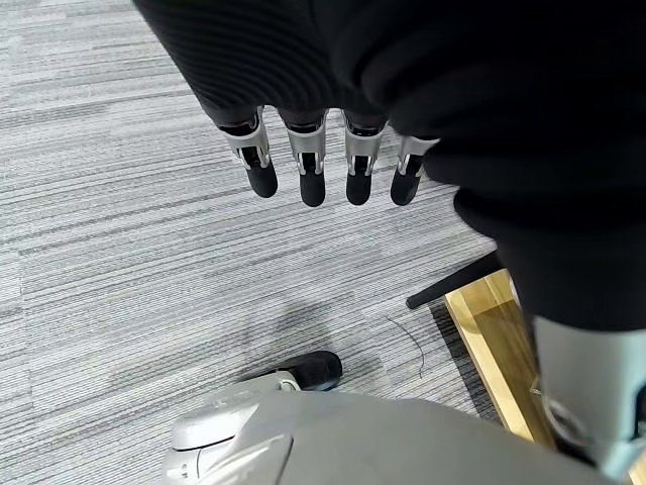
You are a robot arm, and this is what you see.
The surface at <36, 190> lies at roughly 55.0 centimeters from the camera.
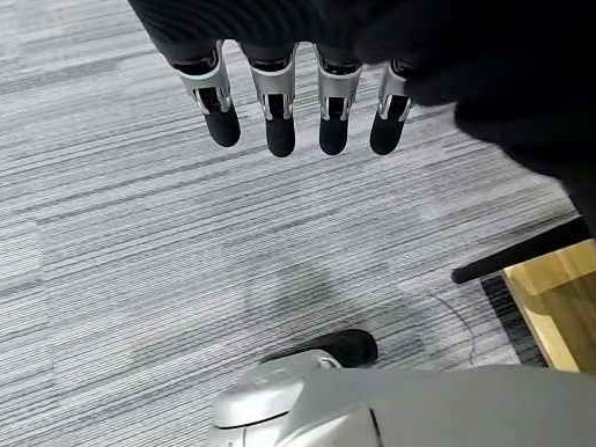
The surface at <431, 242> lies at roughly 59.3 centimeters from the camera.
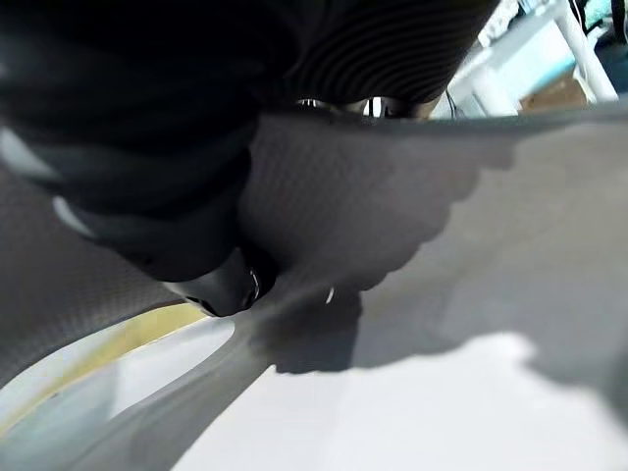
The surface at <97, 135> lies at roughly 4.7 centimeters from the camera.
